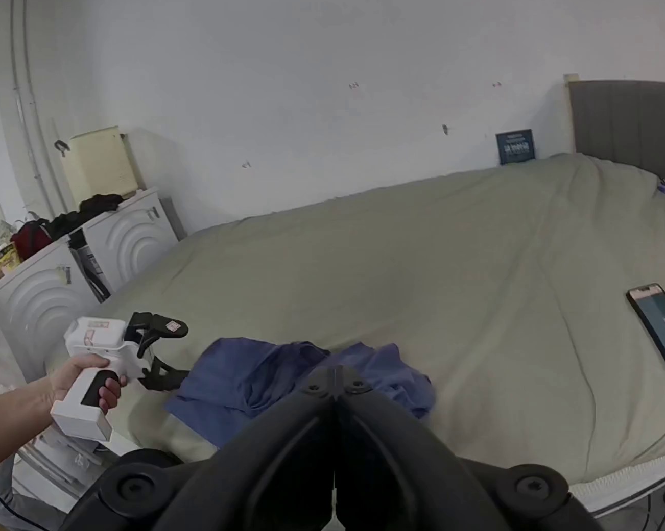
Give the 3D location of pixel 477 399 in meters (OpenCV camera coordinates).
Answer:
(0.168, 0.158, 0.290)

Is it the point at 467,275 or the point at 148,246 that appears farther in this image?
the point at 148,246

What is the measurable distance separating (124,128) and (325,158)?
1.43 metres

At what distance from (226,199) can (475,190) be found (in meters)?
1.28

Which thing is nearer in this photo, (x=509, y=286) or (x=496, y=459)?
(x=496, y=459)

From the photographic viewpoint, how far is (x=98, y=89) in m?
1.34

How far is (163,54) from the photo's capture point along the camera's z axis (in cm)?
115.7

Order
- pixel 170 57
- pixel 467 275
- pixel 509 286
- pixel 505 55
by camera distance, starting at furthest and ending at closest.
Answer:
pixel 170 57 → pixel 505 55 → pixel 467 275 → pixel 509 286

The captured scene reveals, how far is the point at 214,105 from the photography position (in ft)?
4.16

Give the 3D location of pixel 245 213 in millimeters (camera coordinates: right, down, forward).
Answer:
(-486, -284, 1549)

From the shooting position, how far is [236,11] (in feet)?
3.24

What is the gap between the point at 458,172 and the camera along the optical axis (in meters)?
1.08

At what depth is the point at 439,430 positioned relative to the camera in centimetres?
27.5

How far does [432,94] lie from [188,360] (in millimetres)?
1266

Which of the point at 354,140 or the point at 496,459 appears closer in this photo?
the point at 496,459

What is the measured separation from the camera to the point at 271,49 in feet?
3.51

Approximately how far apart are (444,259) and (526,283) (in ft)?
0.60

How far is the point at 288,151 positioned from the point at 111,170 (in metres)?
1.12

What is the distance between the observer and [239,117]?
1.28 meters

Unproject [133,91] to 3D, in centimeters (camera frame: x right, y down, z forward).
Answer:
(-125.4, -107.0, 130.7)

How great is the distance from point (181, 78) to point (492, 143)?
1.61 m

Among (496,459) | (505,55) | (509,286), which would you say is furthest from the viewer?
(505,55)

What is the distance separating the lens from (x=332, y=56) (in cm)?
104.2
